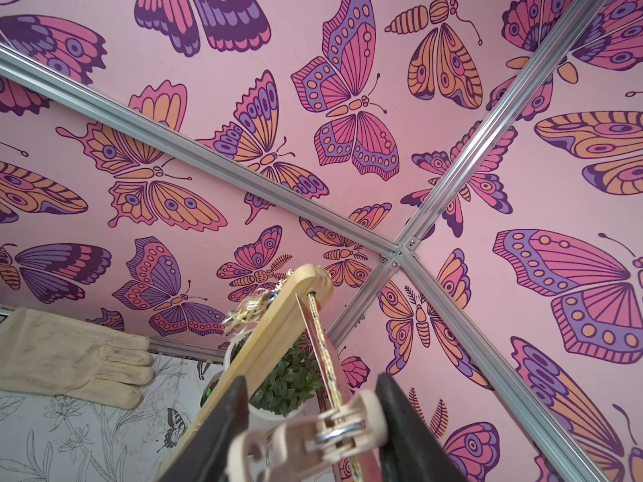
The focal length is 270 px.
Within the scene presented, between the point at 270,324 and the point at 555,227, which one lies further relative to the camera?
the point at 555,227

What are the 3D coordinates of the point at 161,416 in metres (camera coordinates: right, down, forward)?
(-0.282, 0.288, 0.472)

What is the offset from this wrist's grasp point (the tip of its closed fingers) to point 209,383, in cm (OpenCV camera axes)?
(-22.9, 22.5, 46.0)

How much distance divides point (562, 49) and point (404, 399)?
26.00 inches

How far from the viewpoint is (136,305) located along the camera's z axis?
561 millimetres

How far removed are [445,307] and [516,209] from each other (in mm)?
194

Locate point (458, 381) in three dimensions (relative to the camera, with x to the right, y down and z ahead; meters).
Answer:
(0.225, 0.216, 0.460)

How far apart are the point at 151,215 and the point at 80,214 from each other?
0.359 ft

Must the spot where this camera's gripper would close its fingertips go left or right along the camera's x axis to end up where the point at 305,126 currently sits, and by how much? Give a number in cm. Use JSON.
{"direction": "left", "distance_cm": 2.6}

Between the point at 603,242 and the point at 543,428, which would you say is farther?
the point at 603,242

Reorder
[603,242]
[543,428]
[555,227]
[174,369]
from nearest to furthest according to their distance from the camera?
[543,428], [603,242], [555,227], [174,369]

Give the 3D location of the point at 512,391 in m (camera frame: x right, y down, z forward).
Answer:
(0.255, 0.187, 0.376)

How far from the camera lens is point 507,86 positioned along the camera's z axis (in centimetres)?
52.3

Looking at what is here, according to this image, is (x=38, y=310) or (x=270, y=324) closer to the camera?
(x=270, y=324)

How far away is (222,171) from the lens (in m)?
0.453

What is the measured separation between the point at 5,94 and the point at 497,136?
794 millimetres

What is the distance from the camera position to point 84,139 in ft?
1.307

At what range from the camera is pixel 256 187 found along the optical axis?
48.2cm

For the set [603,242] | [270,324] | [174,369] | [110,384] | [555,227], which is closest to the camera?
[270,324]

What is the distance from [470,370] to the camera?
0.449m

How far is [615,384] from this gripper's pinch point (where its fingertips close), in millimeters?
416

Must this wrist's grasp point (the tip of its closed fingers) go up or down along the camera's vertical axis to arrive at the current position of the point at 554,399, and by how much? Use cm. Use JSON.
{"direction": "down", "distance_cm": 13.9}

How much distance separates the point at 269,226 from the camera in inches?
21.54

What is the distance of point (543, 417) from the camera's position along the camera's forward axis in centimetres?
34.1

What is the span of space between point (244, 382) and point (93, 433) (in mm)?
506

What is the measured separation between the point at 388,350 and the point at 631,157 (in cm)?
47.8

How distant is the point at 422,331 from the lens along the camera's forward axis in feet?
1.782
